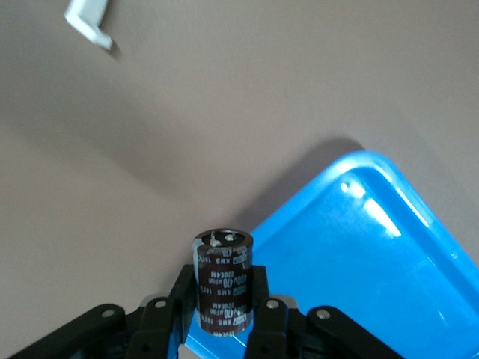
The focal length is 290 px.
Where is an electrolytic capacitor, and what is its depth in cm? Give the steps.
Position in the image: (224, 280)
Edges: (223, 229), (223, 336)
Apparent span = 336 − 229 = 107 px
Actual span ≈ 5.2 cm
Distance from the camera = focal length × actual span ÷ apparent span = 290 × 5.2 ÷ 107 = 14.1 cm
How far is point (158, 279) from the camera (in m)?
0.30
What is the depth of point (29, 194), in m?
0.27
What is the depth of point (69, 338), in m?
0.10
